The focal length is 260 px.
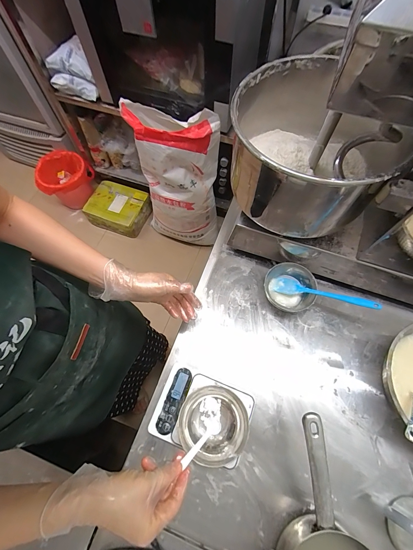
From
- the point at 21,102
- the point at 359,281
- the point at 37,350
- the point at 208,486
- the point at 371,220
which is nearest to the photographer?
the point at 37,350

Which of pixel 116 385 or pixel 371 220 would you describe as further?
pixel 116 385

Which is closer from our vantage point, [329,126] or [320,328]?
[329,126]

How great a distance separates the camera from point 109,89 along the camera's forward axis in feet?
3.616

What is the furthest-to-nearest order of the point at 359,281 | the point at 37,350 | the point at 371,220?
the point at 359,281, the point at 371,220, the point at 37,350

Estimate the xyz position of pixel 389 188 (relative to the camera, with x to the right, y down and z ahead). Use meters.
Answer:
(0.274, -0.130, 0.385)

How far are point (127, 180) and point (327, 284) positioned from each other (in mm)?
1433

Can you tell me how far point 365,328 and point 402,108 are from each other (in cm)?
43.7

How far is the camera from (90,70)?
106.3 centimetres

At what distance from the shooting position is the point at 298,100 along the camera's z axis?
0.541 meters

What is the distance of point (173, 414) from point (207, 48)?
1.125m

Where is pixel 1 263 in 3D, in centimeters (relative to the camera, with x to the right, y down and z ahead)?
(-20.8, -1.2, 26.0)

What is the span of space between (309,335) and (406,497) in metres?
0.302

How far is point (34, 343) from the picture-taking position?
1.263 ft

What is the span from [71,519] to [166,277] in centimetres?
32.3

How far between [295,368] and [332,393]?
3.30 inches

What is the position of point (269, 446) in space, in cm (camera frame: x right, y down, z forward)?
(11.9, 32.2, 48.2)

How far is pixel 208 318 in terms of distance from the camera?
0.584 meters

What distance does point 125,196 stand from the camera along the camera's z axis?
1.571m

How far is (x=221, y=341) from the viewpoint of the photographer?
1.854 feet

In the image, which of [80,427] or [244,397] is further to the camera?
[80,427]

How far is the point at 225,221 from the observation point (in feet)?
2.145

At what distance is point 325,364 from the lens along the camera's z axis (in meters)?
0.541
